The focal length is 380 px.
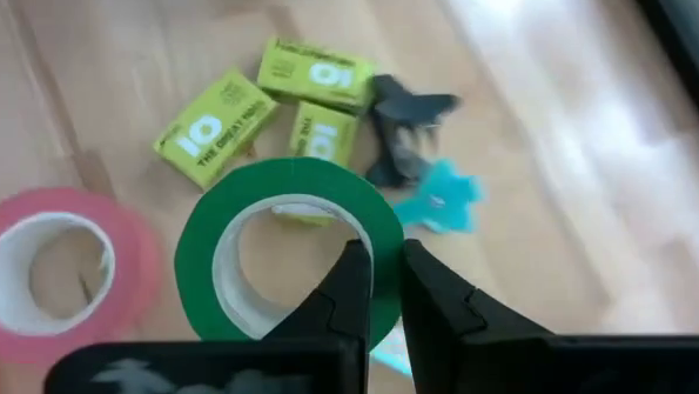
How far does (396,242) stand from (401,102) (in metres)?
0.080

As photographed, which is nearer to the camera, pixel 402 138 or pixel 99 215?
pixel 99 215

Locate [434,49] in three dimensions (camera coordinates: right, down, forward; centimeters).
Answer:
(4.9, -8.5, 22.0)

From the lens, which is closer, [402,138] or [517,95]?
[402,138]

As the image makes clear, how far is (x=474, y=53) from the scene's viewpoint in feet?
0.738

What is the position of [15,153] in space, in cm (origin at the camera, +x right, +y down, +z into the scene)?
(-14.5, -1.9, 16.6)

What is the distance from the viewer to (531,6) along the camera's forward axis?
243mm

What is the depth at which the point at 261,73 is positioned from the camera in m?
0.181

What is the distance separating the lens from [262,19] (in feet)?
0.665

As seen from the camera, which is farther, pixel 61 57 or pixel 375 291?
pixel 61 57

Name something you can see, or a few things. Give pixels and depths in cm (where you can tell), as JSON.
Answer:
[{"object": "dark claw-shaped staple remover", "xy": [401, 128]}, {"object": "green tape roll", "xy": [288, 248], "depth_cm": 17.9}, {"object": "pink tape roll", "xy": [53, 273], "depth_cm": 15.9}]

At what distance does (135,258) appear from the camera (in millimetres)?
156

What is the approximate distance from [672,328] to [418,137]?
18.1 cm

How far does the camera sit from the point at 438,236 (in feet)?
0.641

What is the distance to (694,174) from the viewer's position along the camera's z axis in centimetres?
23.9

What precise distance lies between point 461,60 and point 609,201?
0.121 meters

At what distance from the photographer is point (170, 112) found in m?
0.183

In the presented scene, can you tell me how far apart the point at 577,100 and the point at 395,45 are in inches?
4.71
